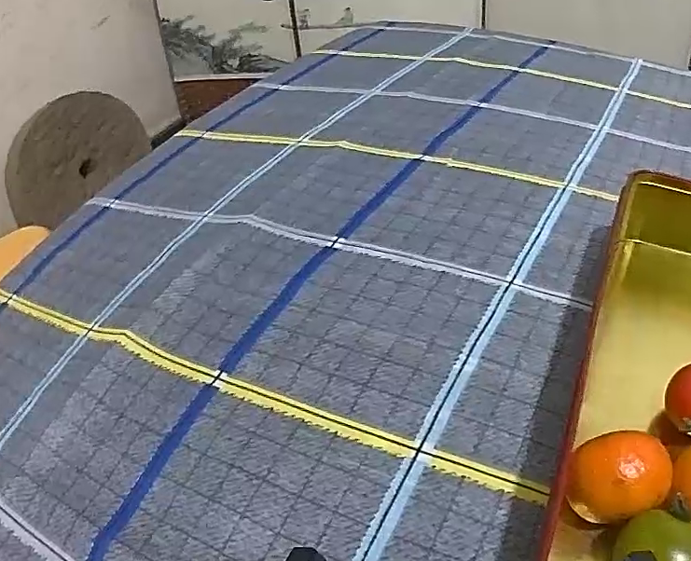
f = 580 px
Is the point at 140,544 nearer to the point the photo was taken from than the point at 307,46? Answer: Yes.
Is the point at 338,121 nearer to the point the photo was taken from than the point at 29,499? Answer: No.
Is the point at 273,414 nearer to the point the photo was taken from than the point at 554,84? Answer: Yes.
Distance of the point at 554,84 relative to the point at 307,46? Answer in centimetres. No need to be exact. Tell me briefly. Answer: About 106 cm apart.
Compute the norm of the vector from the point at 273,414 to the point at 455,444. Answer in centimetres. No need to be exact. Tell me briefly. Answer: My estimate is 8 cm.
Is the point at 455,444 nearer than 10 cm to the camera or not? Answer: No.
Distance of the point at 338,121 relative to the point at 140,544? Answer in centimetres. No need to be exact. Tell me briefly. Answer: ~36 cm
